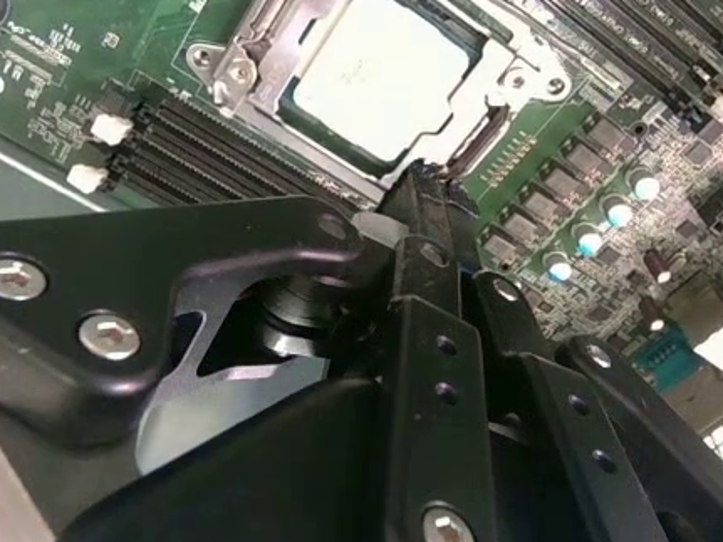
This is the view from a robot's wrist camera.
* **camera range to the cpu cover at (267, 10):** 187 millimetres
* **camera range to the surface at (524, 272):** 242 millimetres
* **the surface at (519, 326) distance from lens:** 114 millimetres
* **nearer of the surface at (17, 427) and the surface at (411, 62):** the surface at (17, 427)
* **the surface at (351, 161) observed depth:** 217 millimetres
* **3D distance between the surface at (519, 326) and the cpu cover at (267, 10):** 123 millimetres
* **sensor-to-surface at (31, 166) distance:** 223 millimetres
* **the surface at (282, 140) camera depth:** 215 millimetres
